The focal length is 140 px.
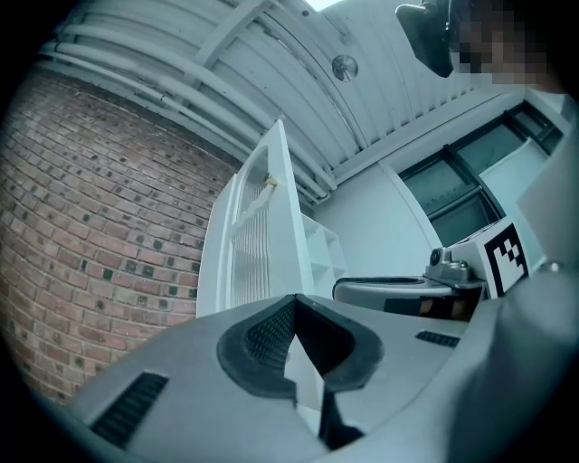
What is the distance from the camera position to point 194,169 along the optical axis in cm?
69.8

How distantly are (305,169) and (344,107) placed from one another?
744 mm

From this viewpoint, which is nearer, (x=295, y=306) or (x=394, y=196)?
(x=295, y=306)

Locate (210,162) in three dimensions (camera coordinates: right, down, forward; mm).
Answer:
(-568, -476, 818)

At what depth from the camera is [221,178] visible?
84.3cm

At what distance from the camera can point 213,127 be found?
0.771 m

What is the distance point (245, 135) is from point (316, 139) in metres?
0.808

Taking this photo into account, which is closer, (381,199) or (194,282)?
(194,282)

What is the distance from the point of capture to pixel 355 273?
122.5 centimetres

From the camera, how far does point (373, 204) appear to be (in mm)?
1308

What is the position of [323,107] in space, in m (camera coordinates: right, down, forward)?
(0.302, -1.170, 1.020)

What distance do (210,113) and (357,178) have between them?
5.270 feet

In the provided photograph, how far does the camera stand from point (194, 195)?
0.646m

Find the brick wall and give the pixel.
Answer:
(96, 218)

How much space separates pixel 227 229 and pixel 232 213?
5.2 cm

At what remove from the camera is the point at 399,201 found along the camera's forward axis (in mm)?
1120

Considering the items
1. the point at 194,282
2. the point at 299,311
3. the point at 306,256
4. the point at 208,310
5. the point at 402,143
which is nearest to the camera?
the point at 299,311

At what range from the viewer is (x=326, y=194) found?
5.015ft
